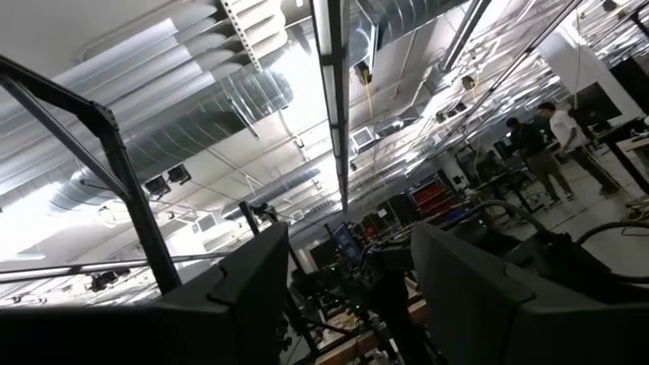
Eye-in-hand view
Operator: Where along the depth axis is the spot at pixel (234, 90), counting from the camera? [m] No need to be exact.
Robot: 2.5 meters.
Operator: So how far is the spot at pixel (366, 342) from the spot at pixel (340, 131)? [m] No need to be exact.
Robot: Around 2.0 meters, point to point.
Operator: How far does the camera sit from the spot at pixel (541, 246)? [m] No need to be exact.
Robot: It's about 0.3 meters away.
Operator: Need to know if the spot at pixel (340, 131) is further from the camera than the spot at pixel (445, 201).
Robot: no
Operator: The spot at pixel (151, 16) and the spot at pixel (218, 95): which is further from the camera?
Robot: The farther one is the spot at pixel (218, 95).
